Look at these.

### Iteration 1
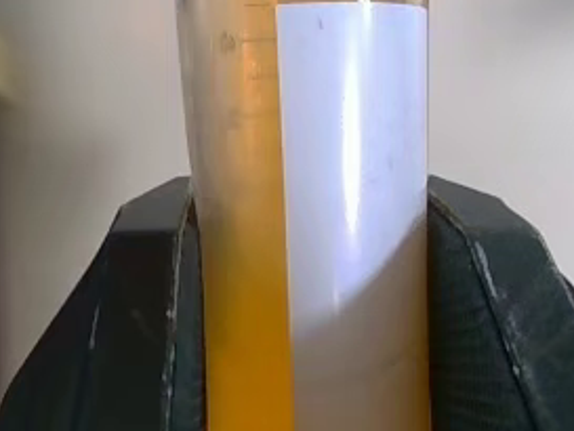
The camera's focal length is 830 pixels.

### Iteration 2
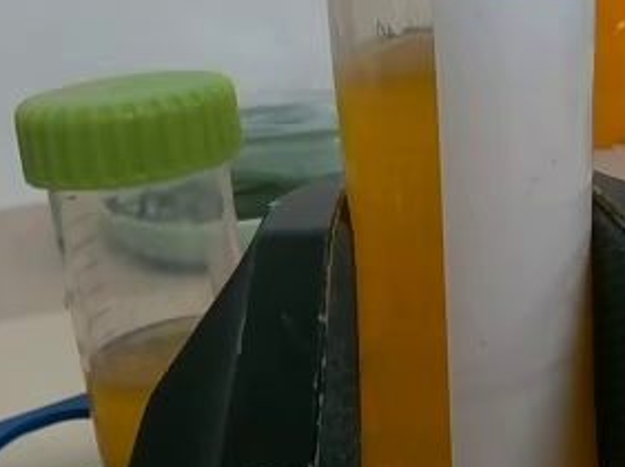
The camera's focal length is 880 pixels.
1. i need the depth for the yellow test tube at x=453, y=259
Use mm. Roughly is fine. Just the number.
79
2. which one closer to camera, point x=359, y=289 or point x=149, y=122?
point x=359, y=289
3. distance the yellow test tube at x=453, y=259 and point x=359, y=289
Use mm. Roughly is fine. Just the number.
12
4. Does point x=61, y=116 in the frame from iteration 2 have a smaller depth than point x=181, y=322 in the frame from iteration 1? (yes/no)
no
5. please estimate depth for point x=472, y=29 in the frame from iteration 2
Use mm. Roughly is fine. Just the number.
75
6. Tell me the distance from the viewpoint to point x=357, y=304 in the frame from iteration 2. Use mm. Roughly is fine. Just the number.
88
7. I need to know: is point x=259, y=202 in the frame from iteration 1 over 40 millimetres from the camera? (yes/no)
yes
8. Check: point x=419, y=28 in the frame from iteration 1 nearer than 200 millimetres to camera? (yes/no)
yes
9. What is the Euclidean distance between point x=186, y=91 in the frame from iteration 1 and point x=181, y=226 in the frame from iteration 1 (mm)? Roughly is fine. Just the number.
14
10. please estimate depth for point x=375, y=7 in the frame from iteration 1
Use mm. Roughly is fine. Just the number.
78
